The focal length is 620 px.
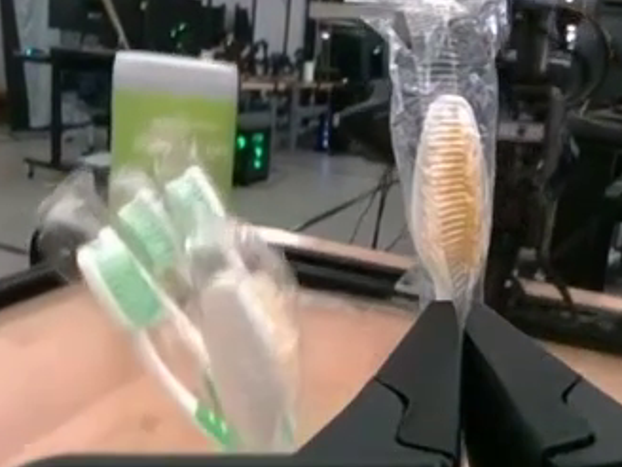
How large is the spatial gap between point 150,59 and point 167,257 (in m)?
0.351

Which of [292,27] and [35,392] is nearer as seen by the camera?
[35,392]

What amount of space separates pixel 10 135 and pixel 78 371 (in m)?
5.371

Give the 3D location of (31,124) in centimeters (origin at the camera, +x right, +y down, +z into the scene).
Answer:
(-210.5, -83.7, 496.0)

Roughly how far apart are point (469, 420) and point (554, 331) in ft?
1.663

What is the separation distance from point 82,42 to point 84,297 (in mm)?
4391

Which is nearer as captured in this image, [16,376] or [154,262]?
[154,262]

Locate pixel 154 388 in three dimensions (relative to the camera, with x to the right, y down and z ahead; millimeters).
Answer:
(-104, 104, 436)

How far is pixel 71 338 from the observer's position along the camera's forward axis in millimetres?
496

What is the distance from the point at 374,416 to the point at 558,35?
456mm

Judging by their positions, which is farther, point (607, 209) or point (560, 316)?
point (607, 209)

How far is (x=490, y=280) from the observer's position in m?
0.556

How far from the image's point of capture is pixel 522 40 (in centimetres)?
43.9

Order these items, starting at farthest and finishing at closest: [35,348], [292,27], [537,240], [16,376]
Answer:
1. [292,27]
2. [537,240]
3. [35,348]
4. [16,376]

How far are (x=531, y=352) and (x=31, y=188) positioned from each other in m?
4.669

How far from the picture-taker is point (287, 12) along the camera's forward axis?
5238mm

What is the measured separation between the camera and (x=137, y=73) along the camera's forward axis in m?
0.534

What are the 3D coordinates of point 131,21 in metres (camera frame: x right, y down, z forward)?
(-1.305, -1.567, 4.695)

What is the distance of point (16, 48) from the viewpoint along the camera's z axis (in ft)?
15.559

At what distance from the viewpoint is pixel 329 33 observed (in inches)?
207.63

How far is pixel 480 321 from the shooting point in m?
0.092

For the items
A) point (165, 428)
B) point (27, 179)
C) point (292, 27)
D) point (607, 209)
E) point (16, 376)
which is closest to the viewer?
point (165, 428)

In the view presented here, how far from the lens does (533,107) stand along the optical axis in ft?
1.203
